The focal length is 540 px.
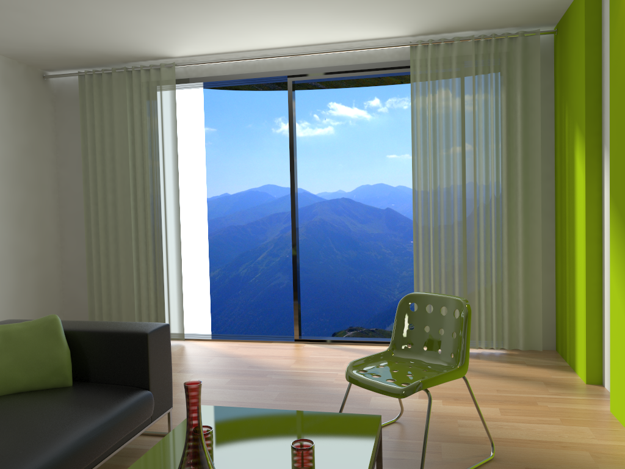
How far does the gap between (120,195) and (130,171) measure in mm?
252

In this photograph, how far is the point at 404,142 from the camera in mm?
10762

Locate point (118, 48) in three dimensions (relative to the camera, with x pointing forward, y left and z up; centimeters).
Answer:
(462, 166, 159)

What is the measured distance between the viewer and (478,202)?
14.7ft

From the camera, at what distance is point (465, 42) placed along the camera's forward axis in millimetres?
4425

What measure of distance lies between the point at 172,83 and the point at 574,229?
3.61 m

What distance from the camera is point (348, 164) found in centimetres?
1100

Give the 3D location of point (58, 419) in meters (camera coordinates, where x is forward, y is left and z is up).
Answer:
(2.24, 1.05, -0.77)

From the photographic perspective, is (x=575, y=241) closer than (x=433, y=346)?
No

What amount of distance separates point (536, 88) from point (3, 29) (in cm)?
414

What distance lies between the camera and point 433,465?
254 centimetres

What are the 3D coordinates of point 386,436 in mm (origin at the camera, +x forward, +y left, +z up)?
(2878, -391, -1073)

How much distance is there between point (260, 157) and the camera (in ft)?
36.3

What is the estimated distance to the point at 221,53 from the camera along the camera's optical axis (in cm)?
484

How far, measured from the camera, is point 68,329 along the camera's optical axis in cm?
282

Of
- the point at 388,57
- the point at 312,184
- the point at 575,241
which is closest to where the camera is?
the point at 575,241

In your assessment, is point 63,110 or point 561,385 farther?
point 63,110

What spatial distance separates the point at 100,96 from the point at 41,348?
322cm

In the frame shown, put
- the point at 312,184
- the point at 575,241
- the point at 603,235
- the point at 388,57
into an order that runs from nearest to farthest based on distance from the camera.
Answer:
the point at 603,235 < the point at 575,241 < the point at 388,57 < the point at 312,184

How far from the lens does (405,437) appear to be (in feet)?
9.37

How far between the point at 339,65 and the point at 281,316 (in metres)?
7.25

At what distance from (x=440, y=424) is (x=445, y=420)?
6 centimetres

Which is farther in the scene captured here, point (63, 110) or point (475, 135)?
point (63, 110)
